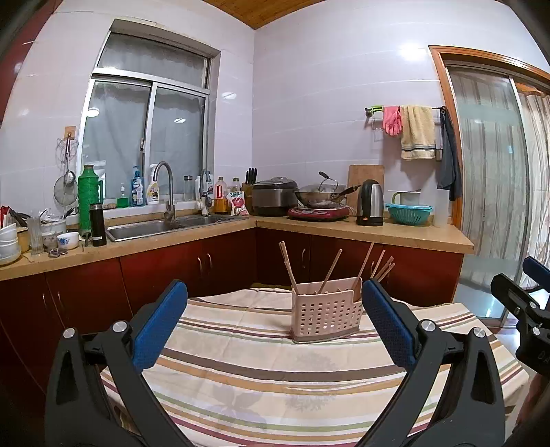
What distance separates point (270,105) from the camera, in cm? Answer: It's 175.3 cm away.
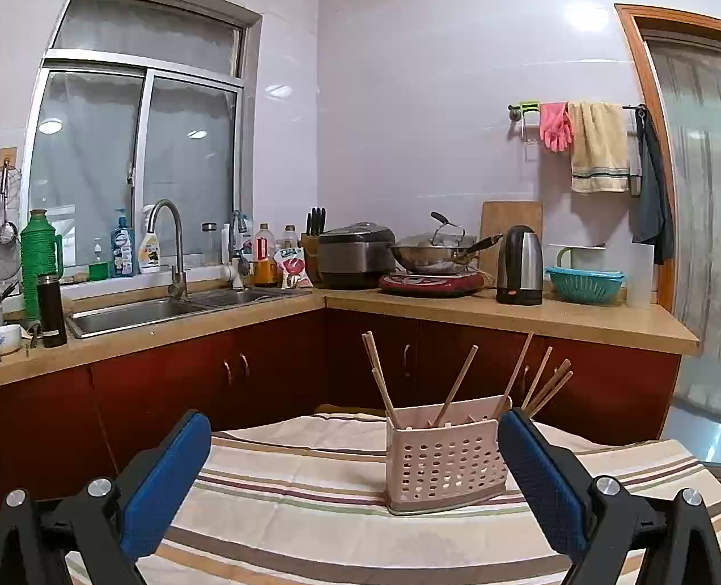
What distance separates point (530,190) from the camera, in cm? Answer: It's 123.8 cm away.
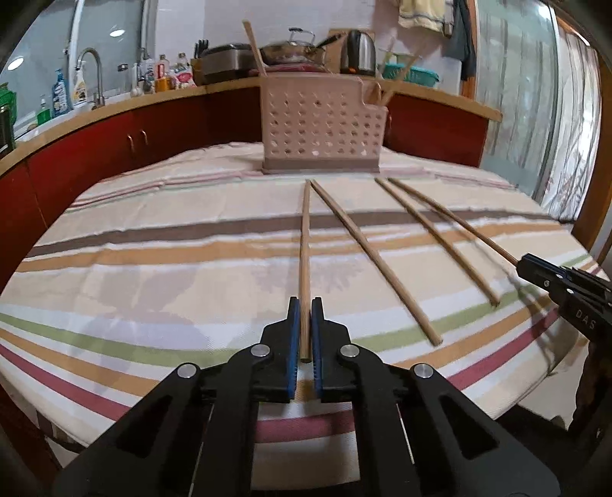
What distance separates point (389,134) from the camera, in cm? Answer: It's 67.1 cm away.
